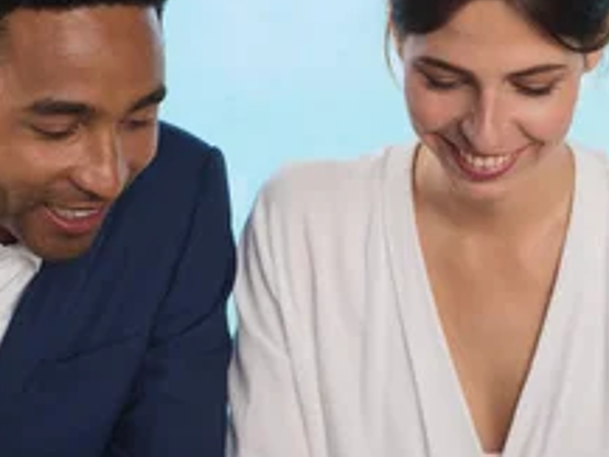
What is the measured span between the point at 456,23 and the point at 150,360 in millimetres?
585

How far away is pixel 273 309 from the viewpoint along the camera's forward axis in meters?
2.77

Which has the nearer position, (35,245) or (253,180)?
(35,245)

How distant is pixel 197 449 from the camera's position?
259 cm

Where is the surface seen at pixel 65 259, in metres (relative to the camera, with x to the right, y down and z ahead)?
(-0.29, 0.04, 2.53)

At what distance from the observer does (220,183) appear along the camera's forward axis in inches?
108

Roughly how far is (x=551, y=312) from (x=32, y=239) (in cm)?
72

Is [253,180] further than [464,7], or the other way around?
[253,180]

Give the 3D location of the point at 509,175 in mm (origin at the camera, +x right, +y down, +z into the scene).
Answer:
(262, -69, 2583)

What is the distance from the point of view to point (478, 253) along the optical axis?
2.80 m

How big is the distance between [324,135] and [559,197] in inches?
172

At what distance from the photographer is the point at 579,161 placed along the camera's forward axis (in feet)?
9.22

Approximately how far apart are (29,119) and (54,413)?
0.41 meters

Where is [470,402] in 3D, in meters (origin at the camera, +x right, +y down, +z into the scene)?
(0.23, 0.24, 2.77)

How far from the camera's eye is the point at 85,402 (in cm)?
258

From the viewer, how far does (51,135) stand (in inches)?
94.1

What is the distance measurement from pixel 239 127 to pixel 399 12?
16.1ft

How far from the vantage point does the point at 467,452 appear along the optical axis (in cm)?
272

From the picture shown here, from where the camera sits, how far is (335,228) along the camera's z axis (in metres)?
2.80

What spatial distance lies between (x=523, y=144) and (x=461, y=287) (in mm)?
319

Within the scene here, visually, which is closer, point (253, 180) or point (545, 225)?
point (545, 225)
